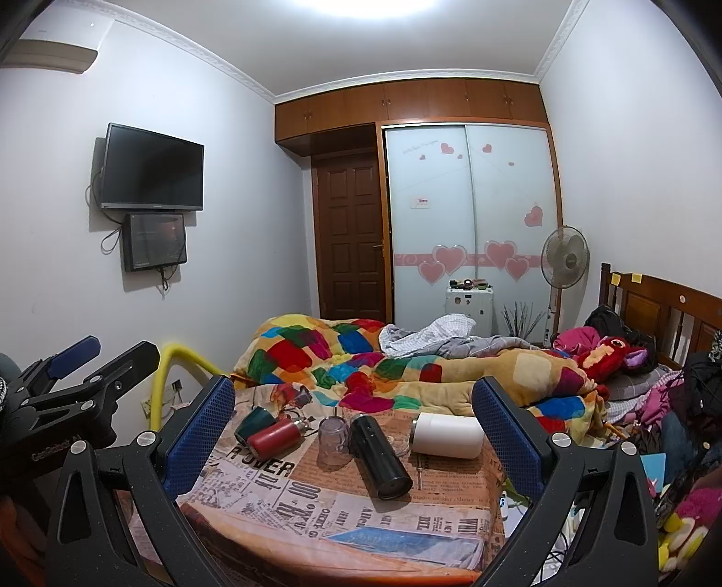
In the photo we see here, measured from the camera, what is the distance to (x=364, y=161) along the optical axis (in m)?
2.87

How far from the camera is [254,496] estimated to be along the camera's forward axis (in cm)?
39.0

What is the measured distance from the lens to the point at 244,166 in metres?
2.00

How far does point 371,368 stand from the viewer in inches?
41.51

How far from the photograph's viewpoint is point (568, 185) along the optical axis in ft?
5.53

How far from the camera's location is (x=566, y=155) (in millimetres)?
1587

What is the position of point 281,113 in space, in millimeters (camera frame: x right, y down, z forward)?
(-774, -1805, 2329)

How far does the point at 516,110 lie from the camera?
5.894ft

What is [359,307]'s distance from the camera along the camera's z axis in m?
3.18

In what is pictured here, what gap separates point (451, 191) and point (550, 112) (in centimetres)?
125.8

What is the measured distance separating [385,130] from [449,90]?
0.71 metres

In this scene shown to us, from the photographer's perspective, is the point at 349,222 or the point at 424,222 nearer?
the point at 424,222

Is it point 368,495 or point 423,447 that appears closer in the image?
point 368,495

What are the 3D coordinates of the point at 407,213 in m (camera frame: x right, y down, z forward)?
(0.386, -0.665, 2.273)

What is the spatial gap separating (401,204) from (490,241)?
2.629 ft

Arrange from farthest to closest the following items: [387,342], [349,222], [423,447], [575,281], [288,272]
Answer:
[349,222] → [288,272] → [575,281] → [387,342] → [423,447]

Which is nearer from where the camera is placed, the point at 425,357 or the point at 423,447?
the point at 423,447

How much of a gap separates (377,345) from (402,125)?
1.89 meters

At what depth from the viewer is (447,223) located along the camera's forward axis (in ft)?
7.21

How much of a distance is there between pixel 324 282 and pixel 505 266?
196.4 centimetres

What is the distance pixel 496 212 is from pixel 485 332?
3.201 feet

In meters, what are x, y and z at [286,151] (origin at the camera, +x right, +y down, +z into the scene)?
(-0.770, -1.511, 2.657)

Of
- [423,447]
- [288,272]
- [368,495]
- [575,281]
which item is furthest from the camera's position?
[288,272]
